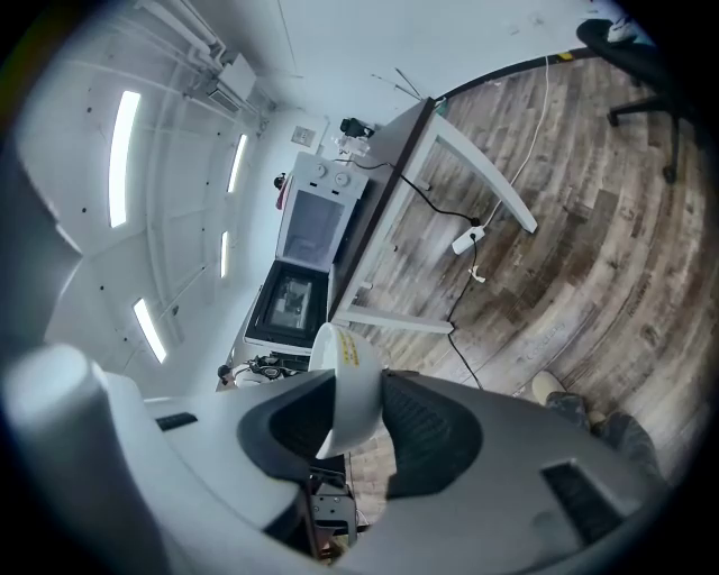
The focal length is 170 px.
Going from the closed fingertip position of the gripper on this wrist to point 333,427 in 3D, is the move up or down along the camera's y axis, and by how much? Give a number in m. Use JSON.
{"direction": "down", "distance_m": 0.037}

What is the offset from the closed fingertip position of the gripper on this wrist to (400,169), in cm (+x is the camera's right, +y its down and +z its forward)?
(10.5, -34.9, 26.6)

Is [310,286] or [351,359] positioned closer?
[351,359]

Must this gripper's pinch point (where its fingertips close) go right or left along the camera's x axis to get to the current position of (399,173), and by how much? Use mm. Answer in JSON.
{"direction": "right", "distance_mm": 102}

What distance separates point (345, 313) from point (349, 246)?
27.4 cm

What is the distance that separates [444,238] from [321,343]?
4.213 ft

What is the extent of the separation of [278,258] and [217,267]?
189.97 inches

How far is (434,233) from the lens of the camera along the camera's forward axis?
4.236ft

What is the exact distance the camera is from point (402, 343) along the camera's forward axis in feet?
4.399

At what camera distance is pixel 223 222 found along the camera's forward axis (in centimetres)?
342.4

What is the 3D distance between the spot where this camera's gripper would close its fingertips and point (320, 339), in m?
0.054

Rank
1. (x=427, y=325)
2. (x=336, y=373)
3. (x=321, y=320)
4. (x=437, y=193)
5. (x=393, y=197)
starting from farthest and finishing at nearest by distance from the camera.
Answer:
(x=437, y=193)
(x=427, y=325)
(x=321, y=320)
(x=393, y=197)
(x=336, y=373)

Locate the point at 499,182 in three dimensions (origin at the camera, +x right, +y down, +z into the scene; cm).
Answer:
(47.3, -35.8, 43.3)

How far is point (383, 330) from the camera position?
1658 millimetres

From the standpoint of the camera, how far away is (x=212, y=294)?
3916 millimetres

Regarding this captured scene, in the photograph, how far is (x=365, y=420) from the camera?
0.307 ft

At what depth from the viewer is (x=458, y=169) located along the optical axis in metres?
1.120

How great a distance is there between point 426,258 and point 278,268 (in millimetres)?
1112

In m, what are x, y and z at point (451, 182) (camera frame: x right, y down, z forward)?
(0.742, -0.864, 1.186)

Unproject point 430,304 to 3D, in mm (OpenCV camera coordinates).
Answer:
(495, 135, 1161)

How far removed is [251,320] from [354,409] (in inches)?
18.67

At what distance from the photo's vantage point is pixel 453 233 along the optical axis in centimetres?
109.7

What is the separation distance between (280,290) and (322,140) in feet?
14.490

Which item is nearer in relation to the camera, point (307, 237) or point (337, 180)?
point (337, 180)

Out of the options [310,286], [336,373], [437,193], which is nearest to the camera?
[336,373]

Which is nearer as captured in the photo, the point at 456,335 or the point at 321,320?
the point at 321,320

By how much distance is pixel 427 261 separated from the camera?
1298 mm
